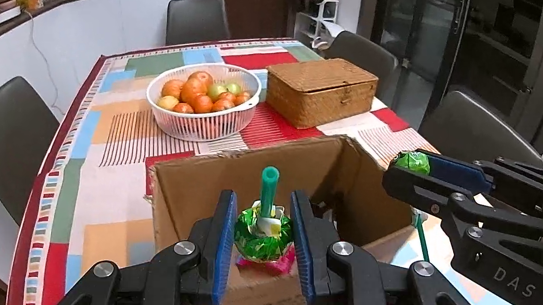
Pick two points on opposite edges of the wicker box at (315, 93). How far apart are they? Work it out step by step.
True size ~ 29.2 cm
Endpoints: (265, 100), (378, 86)
Size in the image = sqrt((378 - 265)**2 + (100 - 86)**2) = 114 px
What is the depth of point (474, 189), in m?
0.12
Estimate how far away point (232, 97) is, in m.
0.58
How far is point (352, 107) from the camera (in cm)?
64.3
